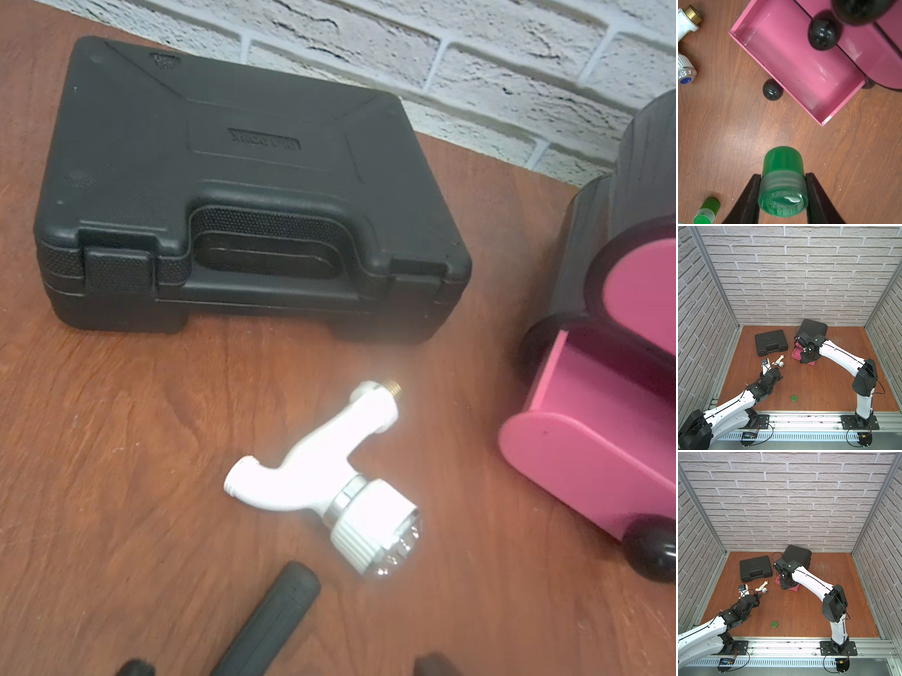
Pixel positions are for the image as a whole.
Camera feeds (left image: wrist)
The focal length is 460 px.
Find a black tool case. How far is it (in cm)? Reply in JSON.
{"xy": [247, 179], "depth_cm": 25.2}
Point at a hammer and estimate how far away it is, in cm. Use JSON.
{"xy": [252, 647], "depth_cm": 18.1}
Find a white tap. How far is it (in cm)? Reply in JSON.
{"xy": [324, 478], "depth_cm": 21.4}
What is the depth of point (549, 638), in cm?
22.6
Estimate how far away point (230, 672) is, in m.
0.175
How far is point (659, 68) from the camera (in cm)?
41.6
